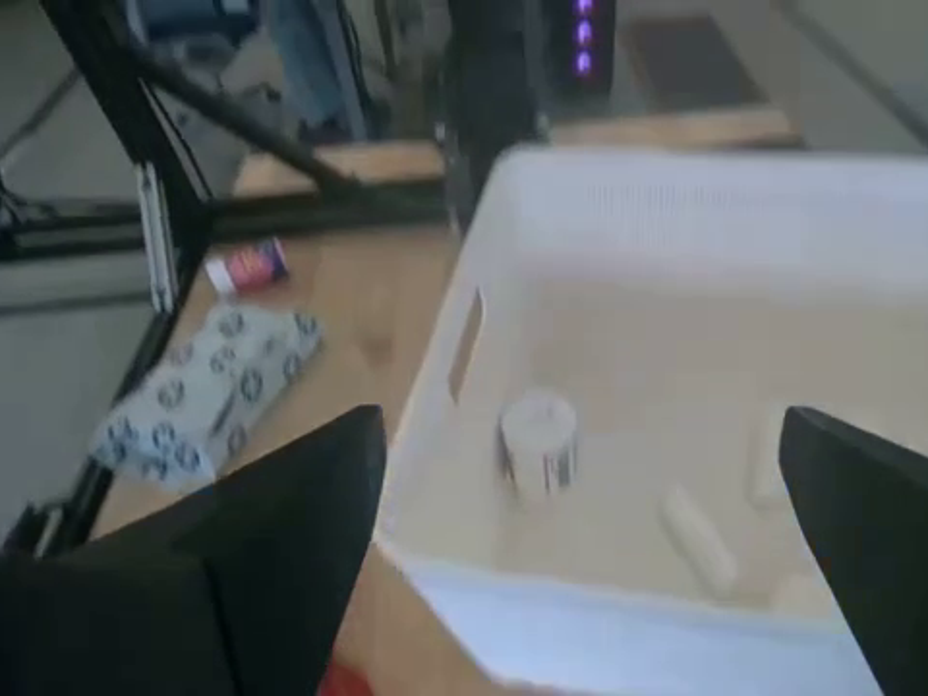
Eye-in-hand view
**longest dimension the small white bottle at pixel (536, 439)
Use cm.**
The longest visible dimension of the small white bottle at pixel (536, 439) is 7.8 centimetres.

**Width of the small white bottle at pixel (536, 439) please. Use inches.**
Width-wise, the small white bottle at pixel (536, 439) comes in at 2.0 inches.

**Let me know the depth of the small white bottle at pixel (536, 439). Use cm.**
The depth of the small white bottle at pixel (536, 439) is 41.8 centimetres.

